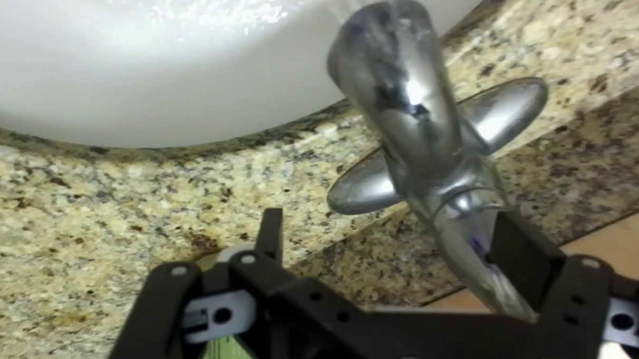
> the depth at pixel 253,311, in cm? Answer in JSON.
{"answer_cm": 11.2}
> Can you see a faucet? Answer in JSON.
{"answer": true}
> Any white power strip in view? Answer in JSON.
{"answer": false}
